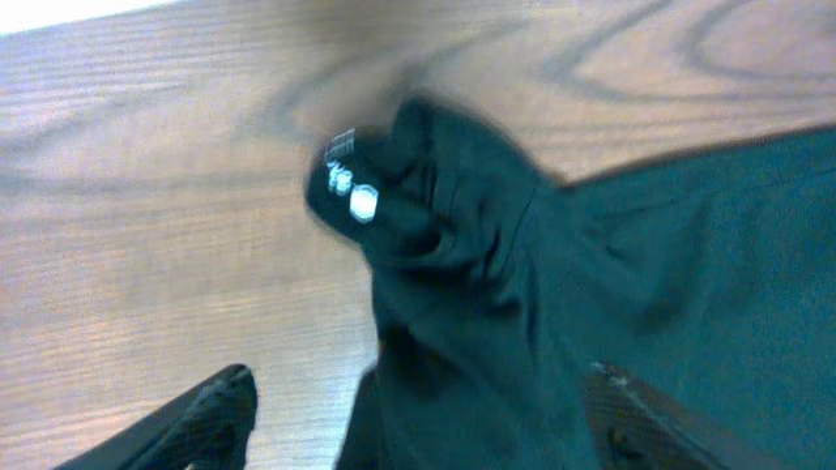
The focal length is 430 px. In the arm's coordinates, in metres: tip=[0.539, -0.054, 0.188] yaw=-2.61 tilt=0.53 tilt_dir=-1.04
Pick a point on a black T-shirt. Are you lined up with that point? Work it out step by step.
Black T-shirt: pixel (655, 269)
Going straight down, the gripper lands at: (417, 306)
Offset right in the image ≈ 0.161 m
Offset up in the image ≈ 0.026 m
Image right, in the arm's axes = (cos(yaw), sin(yaw)) = (cos(-2.61), sin(-2.61)) = (-0.862, -0.507)
Image up, in the arm's axes = (-sin(yaw), cos(yaw)) = (0.507, -0.862)
Move = offset right × image right + offset up × image up = 0.161 × (-0.862, -0.507) + 0.026 × (0.507, -0.862) = (-0.126, -0.104) m
New position = tip + move = (0.539, -0.054) + (-0.126, -0.104) = (0.413, -0.158) m
Distance to move = √((-0.126)² + (-0.104)²) = 0.163 m
Lined up (within 0.02 m)? 0.163 ≥ 0.02, so no
